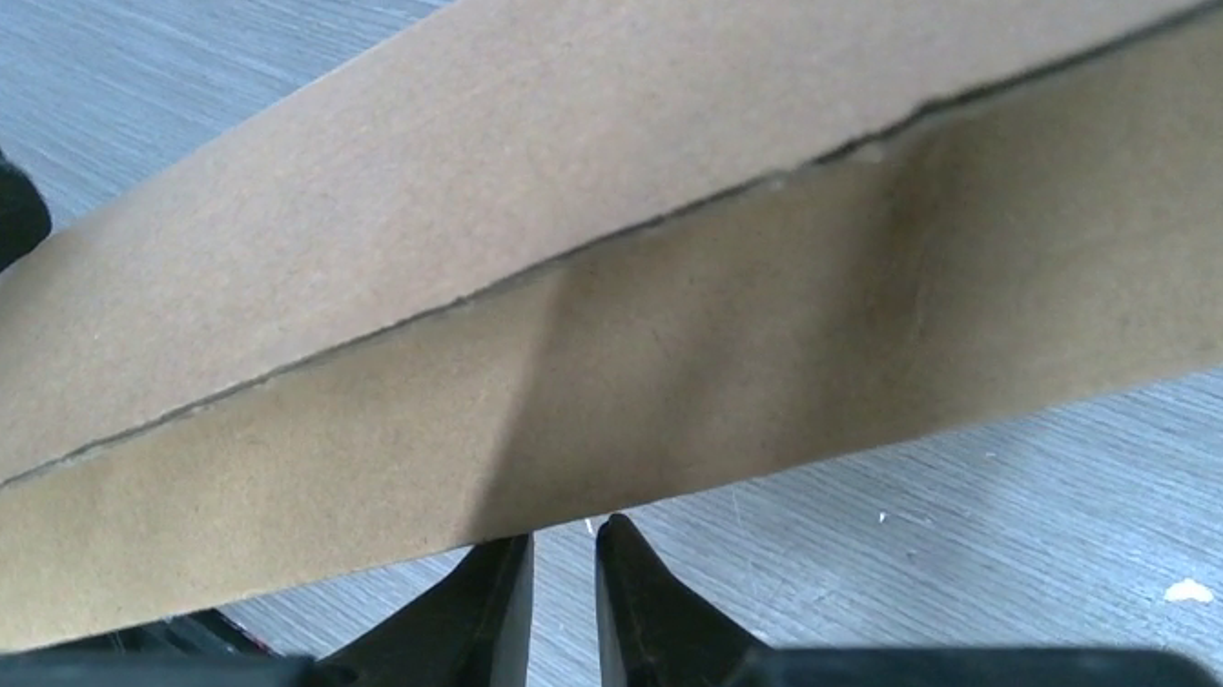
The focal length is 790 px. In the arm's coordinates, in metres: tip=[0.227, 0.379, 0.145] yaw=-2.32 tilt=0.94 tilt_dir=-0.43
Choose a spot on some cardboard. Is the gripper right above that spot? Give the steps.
Cardboard: at (662, 243)
Spot straight below the gripper: (559, 531)
Gap right in the image ≈ 0.042 m
Gap up in the image ≈ 0.035 m
Image right, in the arm's axes = (cos(yaw), sin(yaw)) = (cos(-2.32), sin(-2.32)) = (-0.681, -0.732)
Image up, in the arm's axes = (-sin(yaw), cos(yaw)) = (0.732, -0.681)
Move = gap right * image right + gap up * image up = 0.042 * (-0.681, -0.732) + 0.035 * (0.732, -0.681) = (-0.003, -0.055) m
Target = tip + move = (0.227, 0.379) + (-0.003, -0.055) = (0.224, 0.324) m
Length of the move = sqrt((-0.003)^2 + (-0.055)^2) = 0.055 m
Lined up (within 0.02 m)? 0.055 >= 0.02, so no
